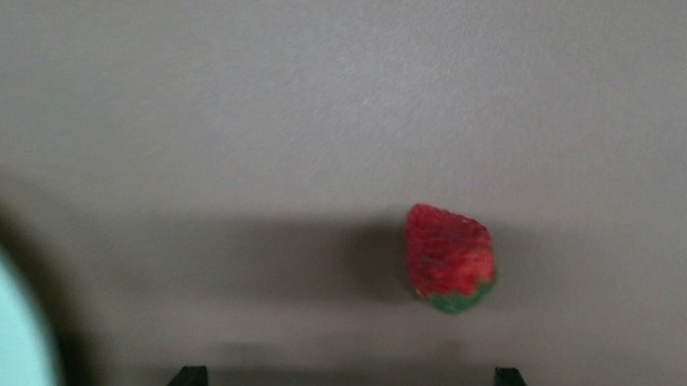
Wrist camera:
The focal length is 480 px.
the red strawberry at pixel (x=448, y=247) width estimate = 3 cm
